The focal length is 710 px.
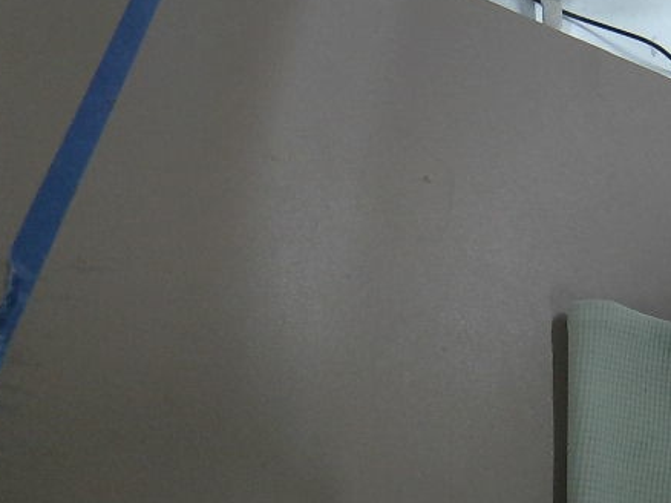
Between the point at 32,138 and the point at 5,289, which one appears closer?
the point at 5,289

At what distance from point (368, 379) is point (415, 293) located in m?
0.039

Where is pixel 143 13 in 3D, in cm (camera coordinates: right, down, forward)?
(-7.1, -8.8, 27.7)

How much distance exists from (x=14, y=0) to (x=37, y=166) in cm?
6.8

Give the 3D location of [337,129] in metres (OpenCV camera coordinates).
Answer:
(0.001, -0.047, 0.279)

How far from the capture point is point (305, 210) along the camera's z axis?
257mm

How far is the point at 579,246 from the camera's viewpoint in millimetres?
289

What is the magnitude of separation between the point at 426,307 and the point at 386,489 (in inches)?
2.63

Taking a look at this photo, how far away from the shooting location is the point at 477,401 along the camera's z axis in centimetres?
24.2

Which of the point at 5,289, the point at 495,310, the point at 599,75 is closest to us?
the point at 5,289

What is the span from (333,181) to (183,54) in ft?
0.238

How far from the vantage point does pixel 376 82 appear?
0.974 ft

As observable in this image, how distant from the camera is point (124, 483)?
0.651 feet

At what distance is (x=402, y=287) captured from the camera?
25.5 centimetres

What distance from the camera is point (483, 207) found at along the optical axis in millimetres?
283

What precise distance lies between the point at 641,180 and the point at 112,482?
25.4 cm

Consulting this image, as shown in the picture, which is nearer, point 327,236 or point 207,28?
point 327,236

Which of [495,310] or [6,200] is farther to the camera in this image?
[495,310]

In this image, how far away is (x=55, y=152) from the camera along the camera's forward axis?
0.240 m

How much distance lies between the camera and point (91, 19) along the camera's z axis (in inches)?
10.59

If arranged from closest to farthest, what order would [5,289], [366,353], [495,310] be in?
[5,289]
[366,353]
[495,310]

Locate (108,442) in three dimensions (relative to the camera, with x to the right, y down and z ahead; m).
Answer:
(-0.063, 0.053, 0.202)

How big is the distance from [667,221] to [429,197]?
0.118 m
